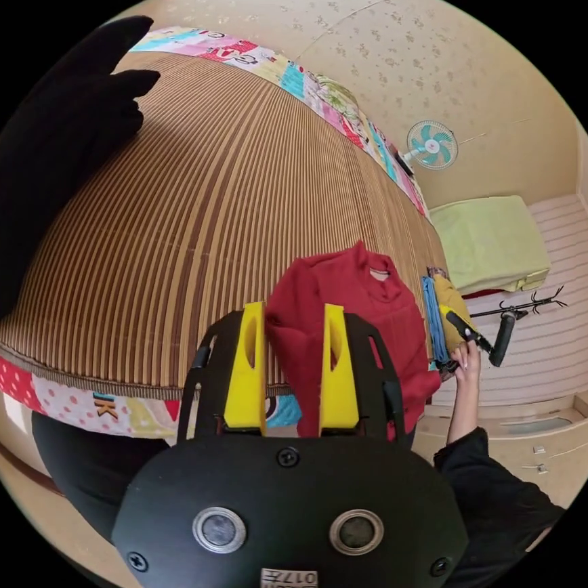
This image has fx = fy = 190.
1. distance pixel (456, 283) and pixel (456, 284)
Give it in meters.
0.010 meters.
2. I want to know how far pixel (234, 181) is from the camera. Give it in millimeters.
253 millimeters.
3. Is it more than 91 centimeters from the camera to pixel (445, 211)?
Yes.
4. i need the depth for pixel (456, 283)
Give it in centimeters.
154.2 centimeters.
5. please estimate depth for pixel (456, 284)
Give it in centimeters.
153.6 centimeters.
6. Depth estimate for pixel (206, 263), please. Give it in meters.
0.198 meters.
